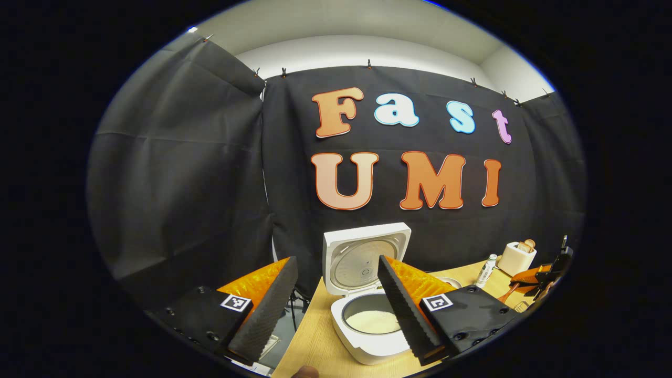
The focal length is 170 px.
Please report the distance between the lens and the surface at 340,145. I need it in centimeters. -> About 77.5 cm.
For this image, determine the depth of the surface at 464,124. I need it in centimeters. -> Looks like 63.1 cm.
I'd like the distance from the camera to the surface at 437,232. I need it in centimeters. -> I'd estimate 69.7 cm.
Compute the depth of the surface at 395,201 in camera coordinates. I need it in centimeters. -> Maybe 73.8 cm.
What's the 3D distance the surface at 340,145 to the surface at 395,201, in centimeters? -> About 39.4 cm.
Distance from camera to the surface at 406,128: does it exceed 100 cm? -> no
